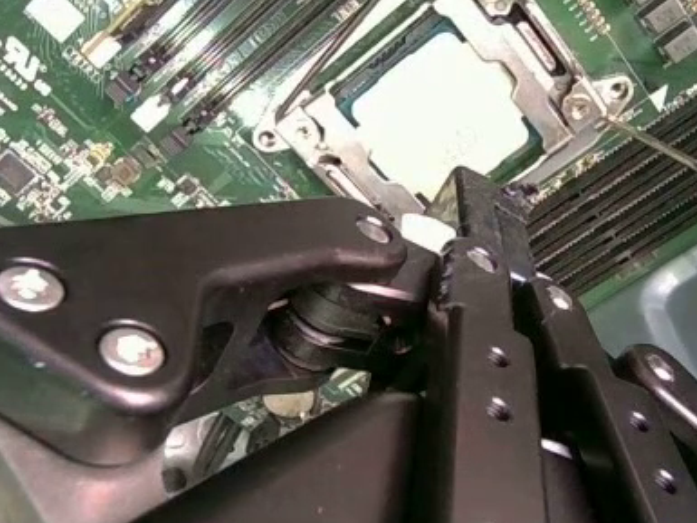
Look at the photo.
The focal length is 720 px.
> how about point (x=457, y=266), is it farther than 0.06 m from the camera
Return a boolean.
True
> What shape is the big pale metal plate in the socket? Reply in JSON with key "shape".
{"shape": "roughly rectangular"}
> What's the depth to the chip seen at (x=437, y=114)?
Its depth is about 0.211 m.
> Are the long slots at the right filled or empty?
They look empty
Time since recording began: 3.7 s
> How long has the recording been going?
3.7 seconds
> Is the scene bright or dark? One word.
Bright
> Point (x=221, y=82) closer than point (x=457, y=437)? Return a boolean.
False
